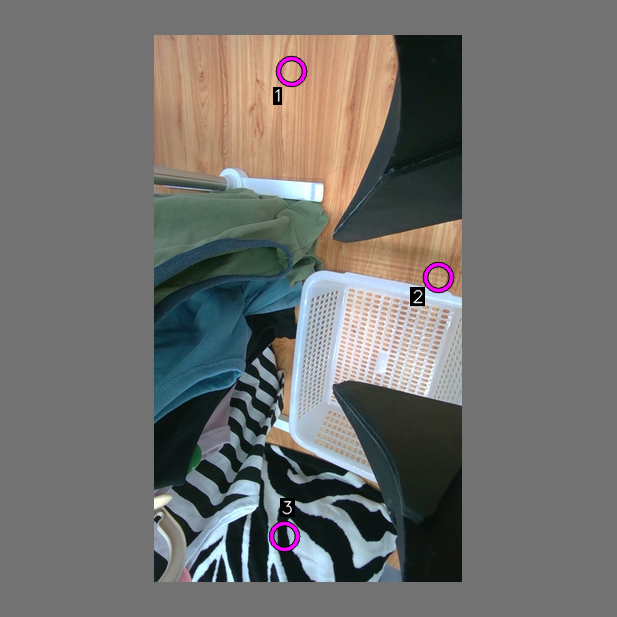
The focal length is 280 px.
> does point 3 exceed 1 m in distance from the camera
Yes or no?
No.
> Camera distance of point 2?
0.438 m.
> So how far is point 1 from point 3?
0.867 m.
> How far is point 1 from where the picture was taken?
0.436 m.
